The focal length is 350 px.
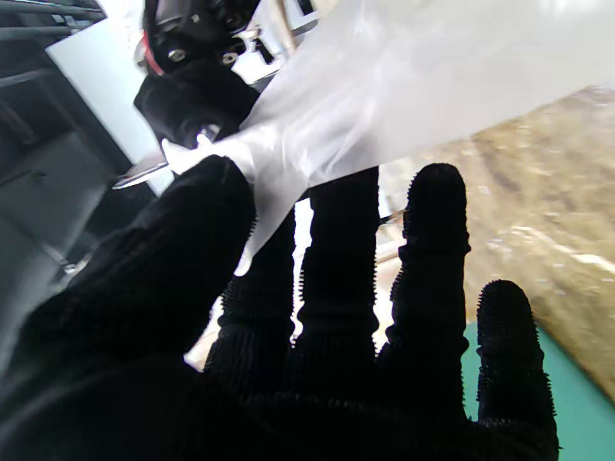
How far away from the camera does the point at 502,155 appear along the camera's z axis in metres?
0.310

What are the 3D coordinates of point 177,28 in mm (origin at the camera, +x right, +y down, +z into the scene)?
(-73, -114, 198)

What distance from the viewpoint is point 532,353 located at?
118 mm

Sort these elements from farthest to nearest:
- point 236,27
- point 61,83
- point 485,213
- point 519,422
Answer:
point 61,83, point 485,213, point 236,27, point 519,422

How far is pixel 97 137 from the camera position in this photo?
11.994 ft

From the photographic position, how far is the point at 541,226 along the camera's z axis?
11.83 inches

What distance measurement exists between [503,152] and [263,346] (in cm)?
29.0

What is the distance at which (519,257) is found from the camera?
1.178 feet

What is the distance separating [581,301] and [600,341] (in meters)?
0.037

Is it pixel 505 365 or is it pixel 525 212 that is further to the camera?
pixel 525 212

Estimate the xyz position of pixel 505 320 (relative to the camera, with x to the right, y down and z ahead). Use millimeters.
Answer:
(71, 32, 124)

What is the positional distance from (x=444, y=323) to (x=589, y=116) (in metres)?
0.181

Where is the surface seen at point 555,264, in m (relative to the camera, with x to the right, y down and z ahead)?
(0.218, 0.030, 0.304)

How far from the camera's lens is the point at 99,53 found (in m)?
3.499

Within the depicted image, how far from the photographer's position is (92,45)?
3500 millimetres

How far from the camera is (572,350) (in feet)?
1.115

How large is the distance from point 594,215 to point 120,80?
13.602 ft

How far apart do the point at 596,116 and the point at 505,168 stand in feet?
0.377

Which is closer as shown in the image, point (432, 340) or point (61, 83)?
point (432, 340)

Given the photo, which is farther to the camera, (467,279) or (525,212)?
(467,279)

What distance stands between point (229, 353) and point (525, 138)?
27.5 cm

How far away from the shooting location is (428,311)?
0.116 meters

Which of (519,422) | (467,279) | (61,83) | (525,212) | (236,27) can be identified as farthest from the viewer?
(61,83)
